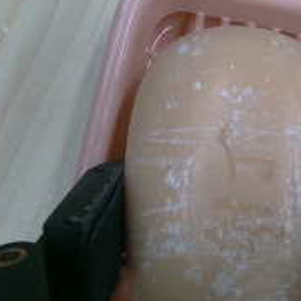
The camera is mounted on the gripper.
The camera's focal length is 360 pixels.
### Where along the depth axis is point (178, 293), counting from the camera? Tell me briefly.
Approximately 2.8 inches.

### What's the camera's distance to the peach soap bar at pixel (236, 194)? Tell me briefly.
Roughly 2.8 inches.

### What is the depth value of point (201, 176)? Tell me briefly.
Somewhere near 2.9 inches.

### What's the distance from my viewpoint to point (106, 198)? Tell me briefly.
Approximately 3.1 inches.

### Where along the depth axis is point (174, 139), counting from the camera? Tell me briefly.
Approximately 3.1 inches.

### Compute the depth of point (219, 152) in camera coordinates. Tell me briefly.
I'd estimate 2.9 inches.

### Could you estimate how far point (121, 223) is from the camera? Tell me briefly.
Roughly 3.4 inches from the viewpoint.

